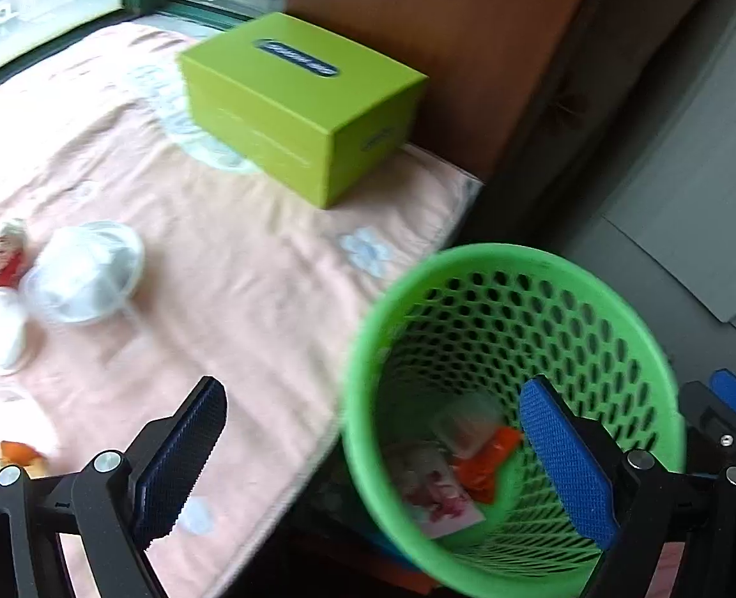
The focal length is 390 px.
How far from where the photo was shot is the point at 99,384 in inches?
8.53

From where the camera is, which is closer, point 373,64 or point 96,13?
point 373,64

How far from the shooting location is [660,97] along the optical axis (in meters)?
0.43

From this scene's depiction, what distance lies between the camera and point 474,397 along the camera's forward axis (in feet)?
1.45

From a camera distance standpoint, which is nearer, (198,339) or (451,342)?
(198,339)

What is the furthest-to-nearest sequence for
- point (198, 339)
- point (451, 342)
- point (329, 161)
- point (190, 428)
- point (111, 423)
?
point (451, 342) > point (329, 161) > point (198, 339) > point (111, 423) > point (190, 428)

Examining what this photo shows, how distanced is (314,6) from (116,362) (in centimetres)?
40.3

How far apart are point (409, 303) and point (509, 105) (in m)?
0.23

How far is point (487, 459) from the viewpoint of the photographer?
0.41m

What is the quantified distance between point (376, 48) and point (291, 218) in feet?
0.69

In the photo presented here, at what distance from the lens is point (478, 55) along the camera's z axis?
312mm

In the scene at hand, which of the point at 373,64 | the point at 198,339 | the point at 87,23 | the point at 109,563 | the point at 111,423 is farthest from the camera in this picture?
the point at 87,23

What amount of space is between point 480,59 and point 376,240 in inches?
8.04

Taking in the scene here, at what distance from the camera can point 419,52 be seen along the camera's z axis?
33.7cm

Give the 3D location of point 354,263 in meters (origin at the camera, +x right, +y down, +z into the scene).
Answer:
(-0.010, -0.028, 0.314)

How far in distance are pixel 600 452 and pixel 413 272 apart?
0.704 ft

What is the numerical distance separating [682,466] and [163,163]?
524mm

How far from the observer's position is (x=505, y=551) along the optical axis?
0.960ft

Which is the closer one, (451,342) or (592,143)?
(451,342)

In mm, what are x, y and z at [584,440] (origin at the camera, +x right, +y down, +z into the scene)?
(51, 35, 80)

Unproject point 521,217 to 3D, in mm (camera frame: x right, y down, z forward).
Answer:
(328, -170, 781)

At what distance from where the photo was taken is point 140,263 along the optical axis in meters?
0.25

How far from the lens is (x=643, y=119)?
18.72 inches
